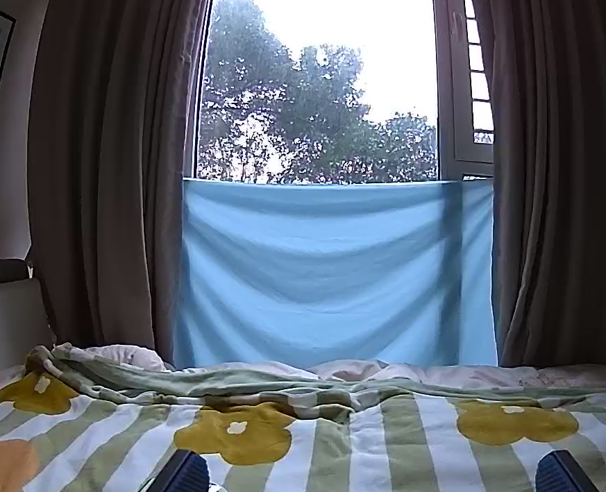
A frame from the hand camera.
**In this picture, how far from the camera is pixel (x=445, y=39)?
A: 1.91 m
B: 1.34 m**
B

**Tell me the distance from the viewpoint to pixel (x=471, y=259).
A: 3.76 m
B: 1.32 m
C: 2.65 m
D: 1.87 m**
B

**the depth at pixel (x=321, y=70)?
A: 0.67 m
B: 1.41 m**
B

